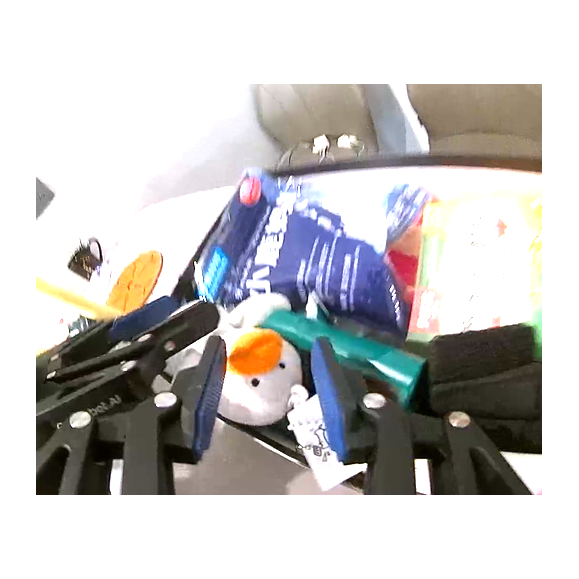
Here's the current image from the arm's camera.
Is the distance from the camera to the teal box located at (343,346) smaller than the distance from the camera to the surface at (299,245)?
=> Yes.
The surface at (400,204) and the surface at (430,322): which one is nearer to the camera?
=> The surface at (430,322).
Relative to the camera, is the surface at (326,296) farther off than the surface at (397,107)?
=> No.
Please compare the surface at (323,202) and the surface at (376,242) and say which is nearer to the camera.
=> The surface at (376,242).
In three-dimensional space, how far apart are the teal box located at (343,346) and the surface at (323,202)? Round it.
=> 11 centimetres.
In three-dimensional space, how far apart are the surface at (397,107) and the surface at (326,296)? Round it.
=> 108 centimetres.
